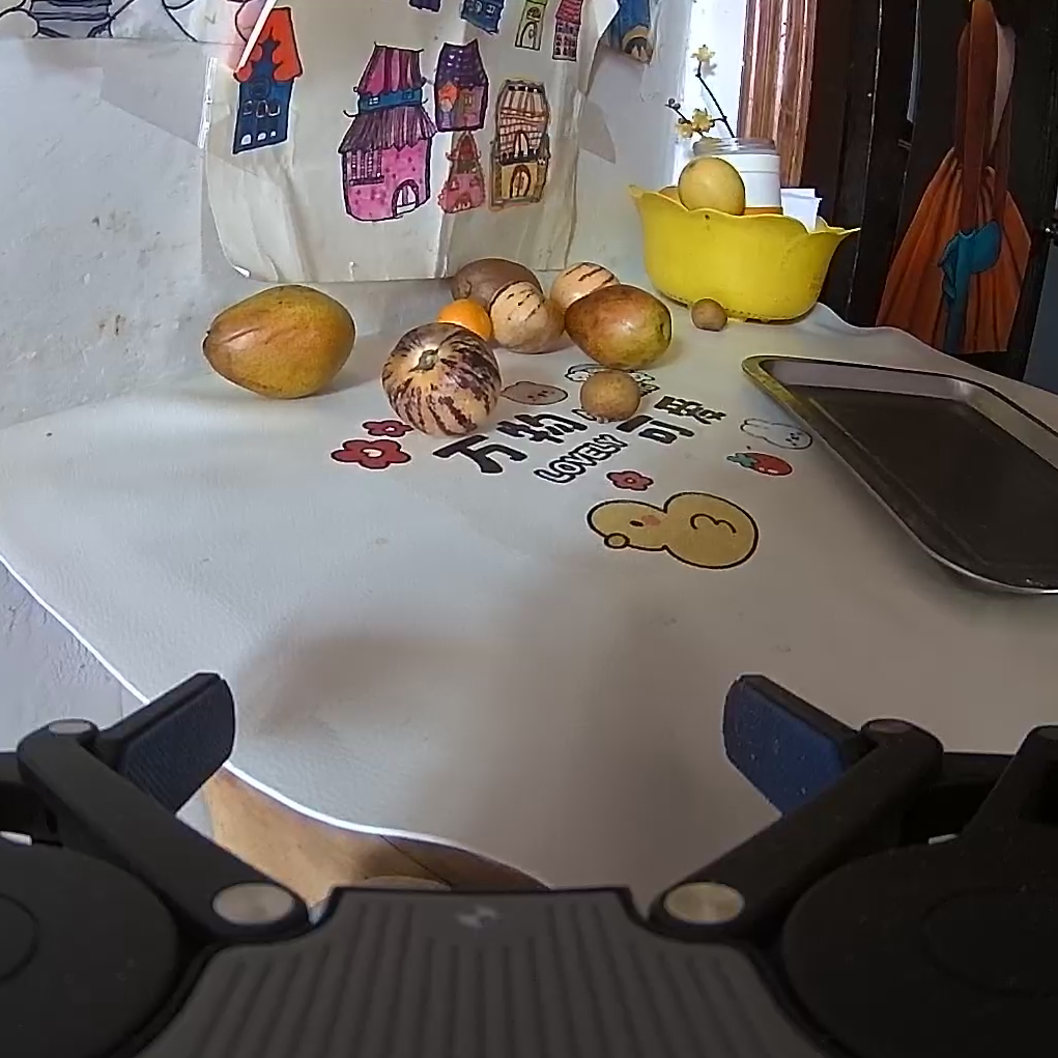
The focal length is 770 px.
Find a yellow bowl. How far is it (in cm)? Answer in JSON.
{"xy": [756, 264], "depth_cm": 59.4}
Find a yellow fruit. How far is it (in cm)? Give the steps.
Position in the image: (278, 344)
Edges: (255, 392), (305, 286)
Span in pixels = sqrt((305 - 255)**2 + (392 - 286)**2) = 117 px
Real span ~ 5.4 cm
Distance = focal length * real span / span in pixels = 770 * 5.4 / 117 = 35.5 cm
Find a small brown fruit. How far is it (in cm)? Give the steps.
Position in the image: (480, 279)
Edges: (453, 297), (522, 266)
Span in pixels = sqrt((522 - 453)**2 + (297 - 266)**2) = 76 px
Real span ~ 5.3 cm
Distance = focal length * real span / span in pixels = 770 * 5.3 / 76 = 53.7 cm
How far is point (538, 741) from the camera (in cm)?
16.8
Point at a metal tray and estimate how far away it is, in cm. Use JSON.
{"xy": [980, 480], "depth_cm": 34.7}
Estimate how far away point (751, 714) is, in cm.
12.3
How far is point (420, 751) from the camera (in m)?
0.163
